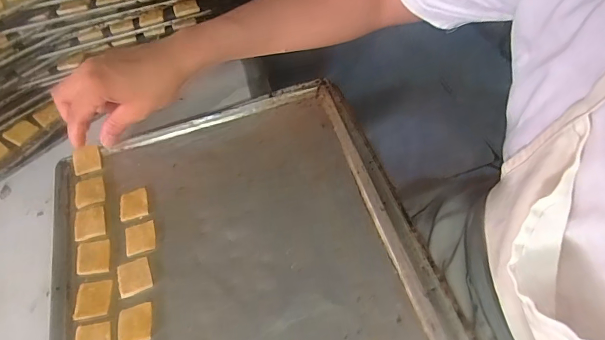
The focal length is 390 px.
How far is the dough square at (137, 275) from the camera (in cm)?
38.0
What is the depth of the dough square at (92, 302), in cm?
37.1
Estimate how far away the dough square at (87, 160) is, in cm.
46.0
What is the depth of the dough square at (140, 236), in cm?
40.2
